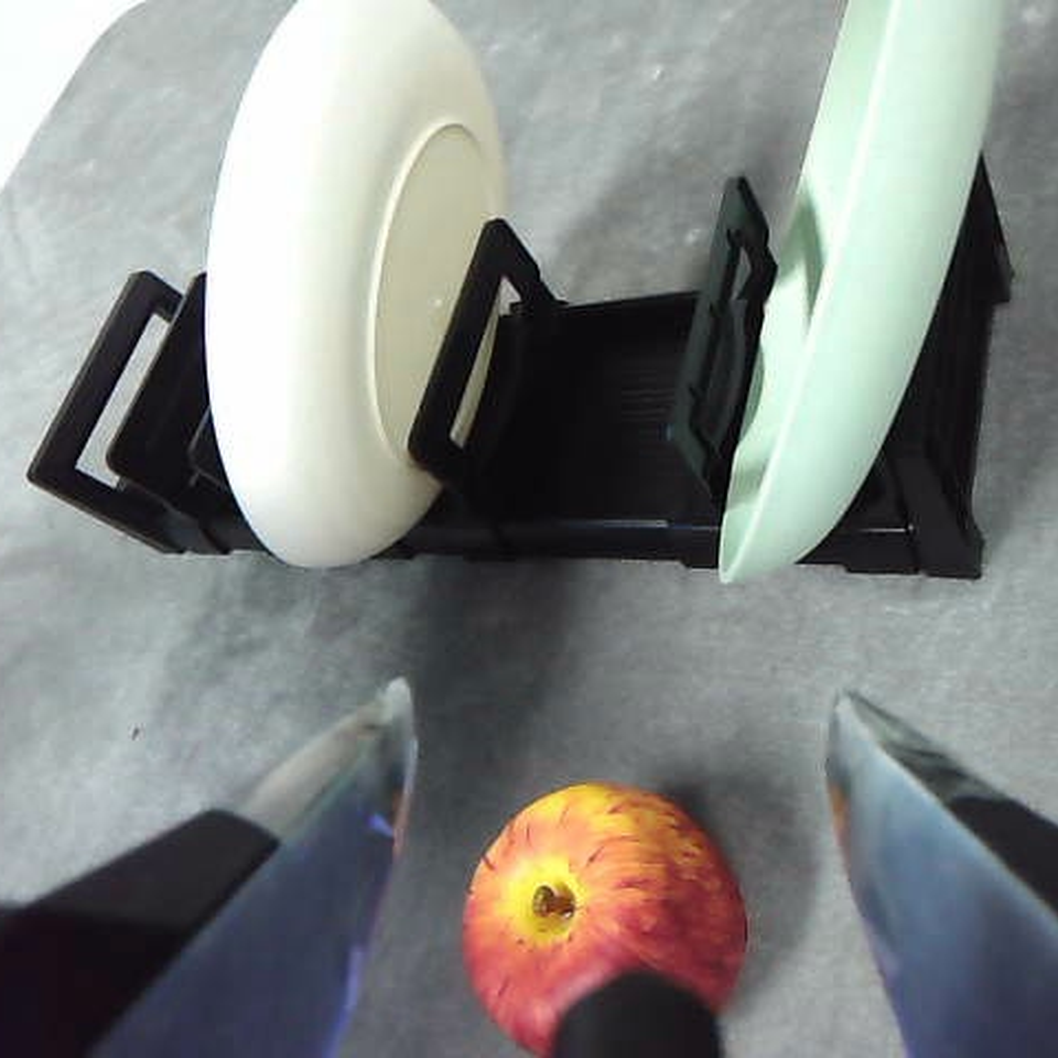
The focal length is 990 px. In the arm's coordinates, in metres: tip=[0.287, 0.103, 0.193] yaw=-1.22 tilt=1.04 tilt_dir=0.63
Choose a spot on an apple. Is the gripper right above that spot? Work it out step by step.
Apple: pixel (600, 887)
Going straight down, the gripper lands at: (896, 972)
Offset right in the image ≈ -0.058 m
Offset up in the image ≈ 0.013 m
Image right, in the arm's axes = (cos(yaw), sin(yaw)) = (cos(-1.22), sin(-1.22)) = (0.344, -0.939)
Image up, in the arm's axes = (-sin(yaw), cos(yaw)) = (0.939, 0.344)
Move = offset right × image right + offset up × image up = -0.058 × (0.344, -0.939) + 0.013 × (0.939, 0.344) = (-0.008, 0.059) m
Goal = tip + move = (0.287, 0.103) + (-0.008, 0.059) = (0.279, 0.162) m
Length of the move = √((-0.008)² + 0.059²) = 0.060 m
Lined up (within 0.02 m)? 0.060 ≥ 0.02, so no
